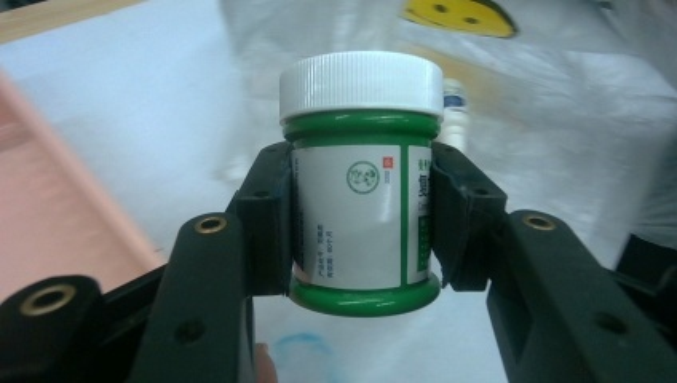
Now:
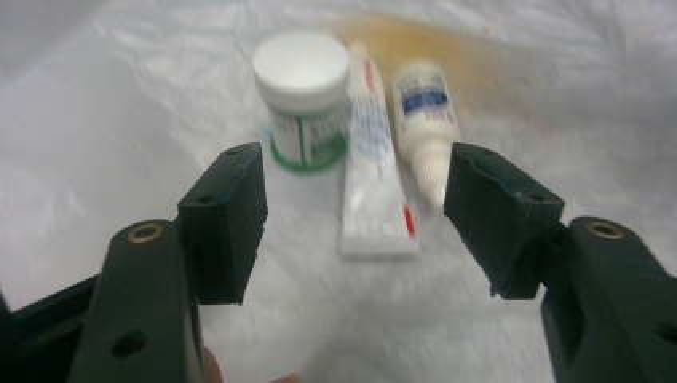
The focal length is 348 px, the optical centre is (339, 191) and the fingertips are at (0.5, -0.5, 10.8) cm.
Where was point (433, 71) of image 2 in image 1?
[456, 86]
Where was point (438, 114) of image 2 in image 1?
[459, 111]
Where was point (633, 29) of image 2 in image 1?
[590, 74]
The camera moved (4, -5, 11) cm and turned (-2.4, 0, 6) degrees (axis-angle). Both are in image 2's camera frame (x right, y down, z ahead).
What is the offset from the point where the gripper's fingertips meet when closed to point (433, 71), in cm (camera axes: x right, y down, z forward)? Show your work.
Same point in image 1: (456, 86)
Lens distortion: small, but the shift is too small to rely on once the turn is undone
Depth by eye ≈ 17.8 cm
Right of the camera = (x − centre x) × depth / focal length = (433 − 339) × 17.8 / 348 = 4.8 cm
Down from the camera = (y − centre y) × depth / focal length = (71 − 191) × 17.8 / 348 = -6.1 cm
Offset = (right, down, depth) − fingertips = (4.8, -6.1, 17.8) − (0.5, -0.5, 10.8) = (4.3, -5.6, 7.0) cm
Is that point where the fingertips would close? no
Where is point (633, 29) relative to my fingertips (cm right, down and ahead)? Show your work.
Same point in image 1: (590, 74)
Lens distortion: small
With the camera's turn undone = (590, 74) rotated by (2.4, 0, -6) degrees = (580, 31)
Parallax in x = 580 − 633 = -53 px
Pixels from centre = 580 − 339 = 241 px
Depth = (focal length × move right − pixels from centre × move ahead) / parallax = (348 × 4 − 241 × 11) / (-53) = (1392 − 2651) / (-53) = -1259 / (-53) = 23.8 cm
Right of the camera ≈ 20.3 cm
Down from the camera ≈ -11.2 cm
Offset = (right, down, depth) − fingertips = (20.3, -11.2, 23.8) − (0.5, -0.5, 10.8) = (19.8, -10.7, 13.0) cm
Is that point where the fingertips would close? no
